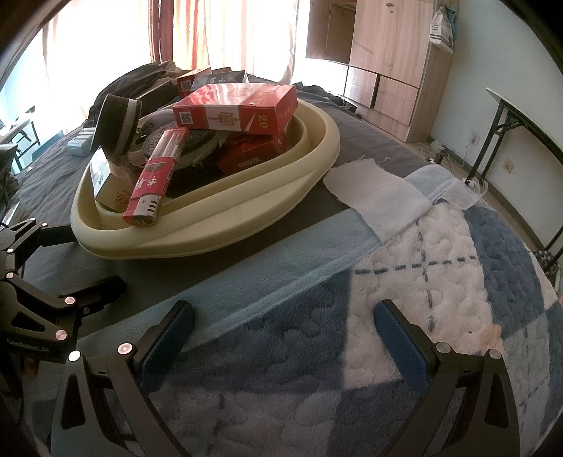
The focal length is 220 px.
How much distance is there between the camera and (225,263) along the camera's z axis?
0.155 metres

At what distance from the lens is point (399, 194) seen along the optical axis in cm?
18.7

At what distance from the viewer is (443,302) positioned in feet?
0.407

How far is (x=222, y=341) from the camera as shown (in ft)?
0.377

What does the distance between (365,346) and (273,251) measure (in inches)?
3.32

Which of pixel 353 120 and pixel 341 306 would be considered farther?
pixel 353 120

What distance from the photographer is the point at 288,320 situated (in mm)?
121

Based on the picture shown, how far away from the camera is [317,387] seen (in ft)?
0.301

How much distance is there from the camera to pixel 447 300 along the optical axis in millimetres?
125

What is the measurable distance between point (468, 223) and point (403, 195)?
0.081 meters

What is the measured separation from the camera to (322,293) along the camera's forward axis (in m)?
0.132

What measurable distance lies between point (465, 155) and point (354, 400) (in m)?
2.194

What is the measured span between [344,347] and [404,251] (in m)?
0.088

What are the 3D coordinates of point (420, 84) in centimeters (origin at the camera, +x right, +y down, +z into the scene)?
(100.7, -119.4, 108.6)

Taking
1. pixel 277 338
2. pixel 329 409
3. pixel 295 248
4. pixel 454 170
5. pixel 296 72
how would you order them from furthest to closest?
pixel 296 72, pixel 454 170, pixel 295 248, pixel 277 338, pixel 329 409

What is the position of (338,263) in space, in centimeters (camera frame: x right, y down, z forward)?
(3.6, 1.2, 14.6)

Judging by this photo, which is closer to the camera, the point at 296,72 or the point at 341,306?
the point at 341,306

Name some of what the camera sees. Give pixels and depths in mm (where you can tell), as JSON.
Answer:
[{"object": "red lighter", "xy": [155, 183]}, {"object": "white cloth", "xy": [377, 197], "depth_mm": 185}, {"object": "cream basin", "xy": [246, 207]}, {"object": "blue-and-white blanket", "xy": [405, 292], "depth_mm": 129}, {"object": "folding table", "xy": [521, 120]}]
